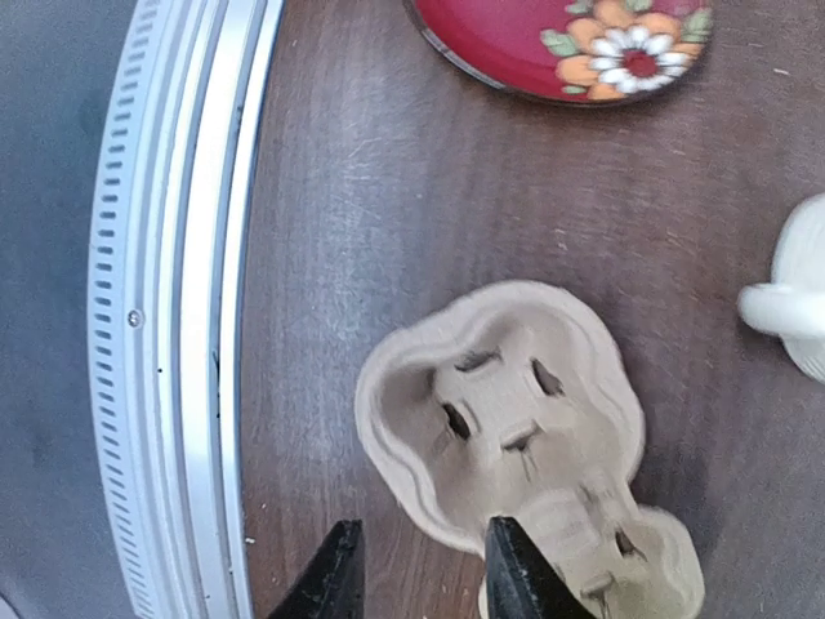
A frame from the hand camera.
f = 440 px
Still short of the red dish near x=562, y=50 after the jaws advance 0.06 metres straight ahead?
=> yes
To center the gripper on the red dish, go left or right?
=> right
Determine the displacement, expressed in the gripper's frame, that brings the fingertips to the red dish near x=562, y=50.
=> right by 0.067 metres, up by 0.128 metres and forward by 0.150 metres
